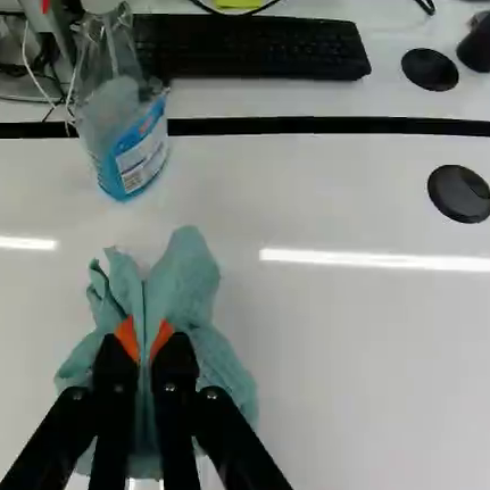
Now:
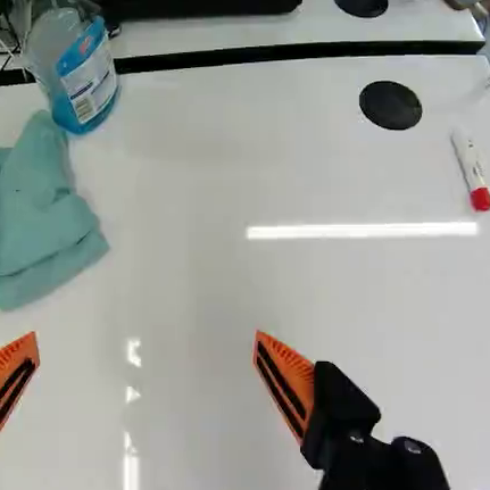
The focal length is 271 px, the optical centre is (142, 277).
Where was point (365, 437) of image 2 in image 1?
on the gripper
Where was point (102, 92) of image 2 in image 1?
[154, 163]
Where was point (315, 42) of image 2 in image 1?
[382, 115]
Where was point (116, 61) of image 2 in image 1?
[168, 124]
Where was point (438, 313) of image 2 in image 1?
out of view
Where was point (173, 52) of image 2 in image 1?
[227, 116]
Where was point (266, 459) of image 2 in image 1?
out of view
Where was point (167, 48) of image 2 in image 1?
[221, 110]
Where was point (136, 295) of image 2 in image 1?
hidden
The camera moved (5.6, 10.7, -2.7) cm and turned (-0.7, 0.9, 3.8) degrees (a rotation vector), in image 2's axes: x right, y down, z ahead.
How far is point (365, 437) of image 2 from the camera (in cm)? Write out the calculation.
Same point in image 1: it moves with the camera, so can't triangulate
Depth by eye ≈ 10.4 cm
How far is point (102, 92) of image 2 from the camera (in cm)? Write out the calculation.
Same point in image 1: (154, 163)
Lens distortion: small
Corrected for the turn = (154, 163) rotated by (0.7, -0.9, -3.8) degrees = (142, 159)
Disparity in y = 159 - 92 = 67 px
Pixels from centre = 159 - 277 = -118 px
Depth = (focal length * move down - pixels from centre * move ahead) / disparity = (271 * 10.7 - (-118) * (-2.7)) / 67 = (2899.7 - 318.6) / 67 = 2581.1 / 67 = 38.5 cm
